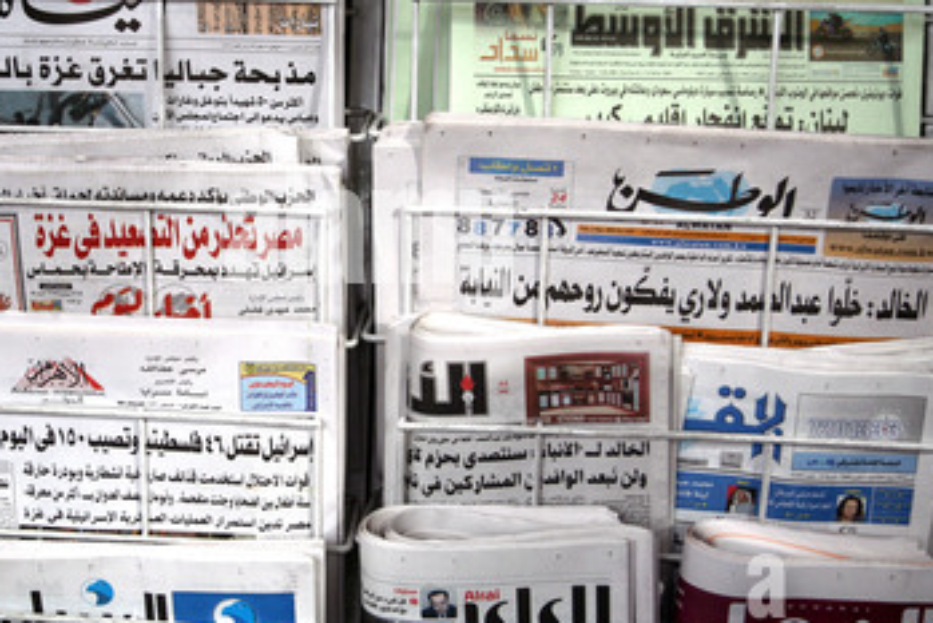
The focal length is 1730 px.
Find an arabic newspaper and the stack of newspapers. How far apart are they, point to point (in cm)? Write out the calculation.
Arabic newspaper: at (73, 421), depth ≈ 122.8 cm
Stack of newspapers: at (506, 576), depth ≈ 117.3 cm
Offset in the image plane ≈ 31.9 cm
Depth offset = 122.8 - 117.3 = 5.5 cm
Distance = sqrt(offset in the image plane^2 + depth offset^2) = sqrt(31.9^2 + 5.5^2) = 32.4 cm
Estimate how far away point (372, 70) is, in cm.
132.0
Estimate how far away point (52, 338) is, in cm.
120.7
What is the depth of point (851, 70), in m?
1.222
